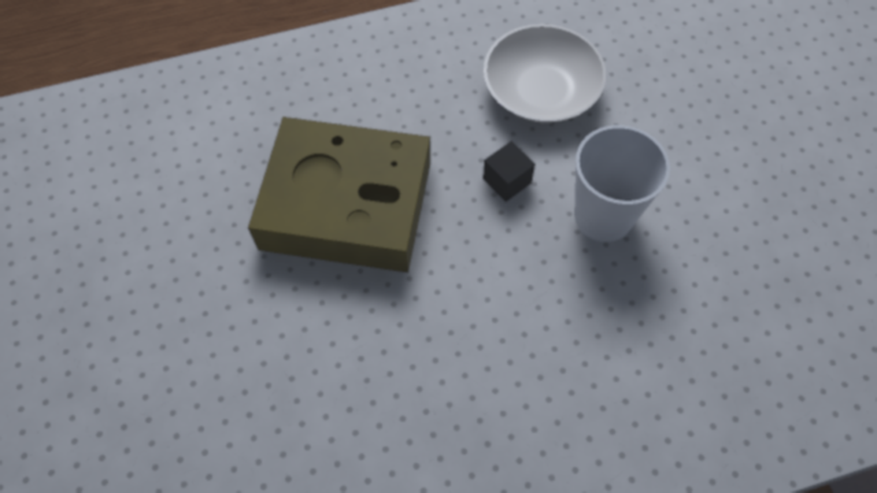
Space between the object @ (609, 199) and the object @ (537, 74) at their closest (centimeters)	7.0 cm
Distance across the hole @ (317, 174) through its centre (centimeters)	4.9 cm
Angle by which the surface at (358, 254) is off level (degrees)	90°
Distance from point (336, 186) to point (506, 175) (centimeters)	16.7 cm
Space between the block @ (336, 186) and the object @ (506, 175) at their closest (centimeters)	5.6 cm
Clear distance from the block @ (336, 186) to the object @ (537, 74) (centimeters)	8.9 cm
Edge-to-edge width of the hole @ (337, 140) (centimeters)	1.3 cm
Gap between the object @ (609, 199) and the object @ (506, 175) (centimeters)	4.6 cm
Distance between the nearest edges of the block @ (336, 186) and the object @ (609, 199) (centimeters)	14.7 cm
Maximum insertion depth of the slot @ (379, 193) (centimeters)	1.7 cm
